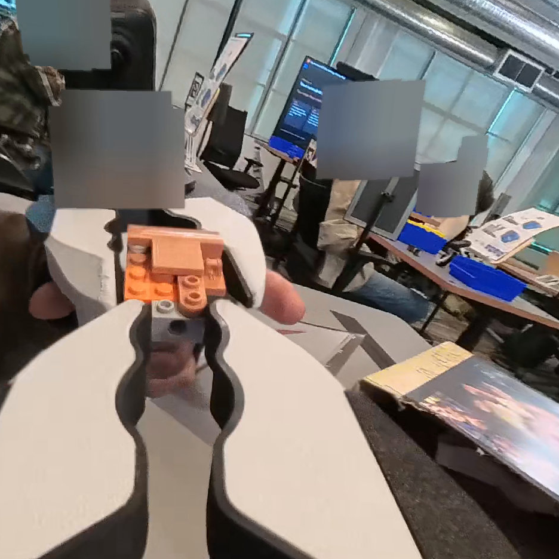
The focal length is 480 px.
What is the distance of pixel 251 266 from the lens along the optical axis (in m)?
0.167

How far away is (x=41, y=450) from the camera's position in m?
0.070

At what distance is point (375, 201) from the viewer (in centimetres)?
220.5

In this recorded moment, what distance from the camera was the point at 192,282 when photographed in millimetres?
144

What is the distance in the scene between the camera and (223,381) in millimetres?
97

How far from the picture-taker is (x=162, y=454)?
328 millimetres
